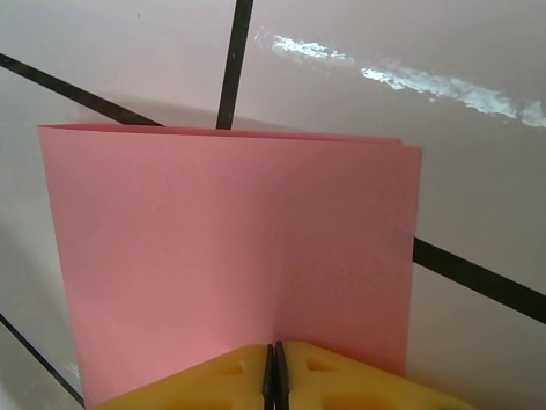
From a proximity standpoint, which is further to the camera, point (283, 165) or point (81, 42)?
point (81, 42)

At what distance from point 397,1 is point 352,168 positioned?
26mm

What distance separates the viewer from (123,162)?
0.107 metres

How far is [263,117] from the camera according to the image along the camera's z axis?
86 mm

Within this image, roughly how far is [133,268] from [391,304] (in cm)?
6.6

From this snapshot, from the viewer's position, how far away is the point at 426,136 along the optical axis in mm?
70

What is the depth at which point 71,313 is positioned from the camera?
5.57 inches

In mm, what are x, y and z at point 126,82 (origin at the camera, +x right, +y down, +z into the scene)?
(-34, -29, 106)

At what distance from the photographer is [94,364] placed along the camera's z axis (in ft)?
0.458

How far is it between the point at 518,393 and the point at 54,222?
123 mm

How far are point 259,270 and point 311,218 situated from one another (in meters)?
0.017

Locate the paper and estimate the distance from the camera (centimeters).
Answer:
(231, 240), 9.3 centimeters

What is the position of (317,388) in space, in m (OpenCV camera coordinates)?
(0.007, 0.028, 0.071)

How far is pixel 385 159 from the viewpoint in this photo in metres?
0.073

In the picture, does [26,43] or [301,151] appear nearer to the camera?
[301,151]

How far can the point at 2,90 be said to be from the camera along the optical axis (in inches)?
5.54

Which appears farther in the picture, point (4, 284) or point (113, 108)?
point (4, 284)

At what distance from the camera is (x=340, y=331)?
8.5cm
